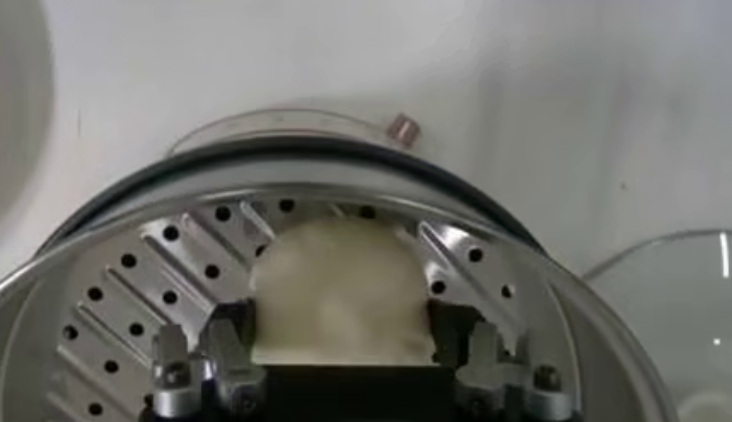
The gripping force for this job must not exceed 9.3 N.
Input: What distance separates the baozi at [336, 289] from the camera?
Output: 229 millimeters.
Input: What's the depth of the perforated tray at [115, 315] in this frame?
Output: Close to 250 millimeters.
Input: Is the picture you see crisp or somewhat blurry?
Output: Somewhat blurry.
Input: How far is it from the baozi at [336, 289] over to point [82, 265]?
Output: 115 millimeters
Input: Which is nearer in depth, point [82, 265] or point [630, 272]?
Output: Point [82, 265] is in front.
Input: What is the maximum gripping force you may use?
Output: 9.3 N.
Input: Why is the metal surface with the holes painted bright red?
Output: It isn't red; it's silver.
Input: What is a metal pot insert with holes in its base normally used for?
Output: Steaming food.
